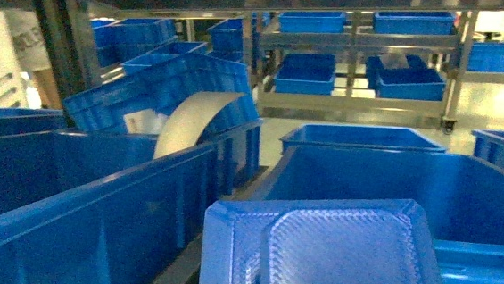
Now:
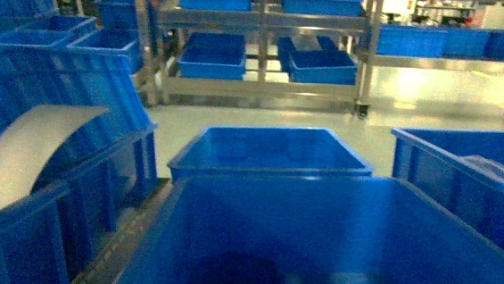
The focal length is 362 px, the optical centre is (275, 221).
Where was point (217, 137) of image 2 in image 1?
[312, 132]
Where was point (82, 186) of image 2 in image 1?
[218, 152]
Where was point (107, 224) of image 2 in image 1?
[226, 190]
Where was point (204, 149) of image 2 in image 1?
[301, 139]
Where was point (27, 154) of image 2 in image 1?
[193, 120]
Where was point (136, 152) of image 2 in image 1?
[247, 140]
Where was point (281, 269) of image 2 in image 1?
hidden
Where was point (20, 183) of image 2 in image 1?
[190, 136]
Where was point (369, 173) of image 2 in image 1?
[443, 151]
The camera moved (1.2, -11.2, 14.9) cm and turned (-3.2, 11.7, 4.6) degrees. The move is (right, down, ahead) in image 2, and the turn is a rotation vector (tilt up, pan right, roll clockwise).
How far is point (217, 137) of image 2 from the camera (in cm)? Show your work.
In image 1: (312, 132)
Lens distortion: small
Corrected for the turn = (312, 132) rotated by (3.2, -11.7, -4.6) degrees = (230, 110)
Parallax in y = 110 - 137 = -27 px
Pixels from centre = 110 - 221 = -111 px
Depth = (focal length × move down - pixels from centre × move ahead) / parallax = (362 × (-11.2) - (-111) × 14.9) / (-27) = (-4054.4 - (-1653.9)) / (-27) = -2400.5 / (-27) = 88.9 cm
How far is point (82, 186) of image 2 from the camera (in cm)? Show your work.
In image 1: (218, 152)
Lens distortion: small
Corrected for the turn = (218, 152) rotated by (3.2, -11.7, -4.6) degrees = (131, 134)
Parallax in y = 134 - 186 = -52 px
Pixels from centre = 134 - 221 = -87 px
Depth = (focal length × move down - pixels from centre × move ahead) / parallax = (362 × (-11.2) - (-87) × 14.9) / (-52) = (-4054.4 - (-1296.3)) / (-52) = -2758.1 / (-52) = 53.0 cm
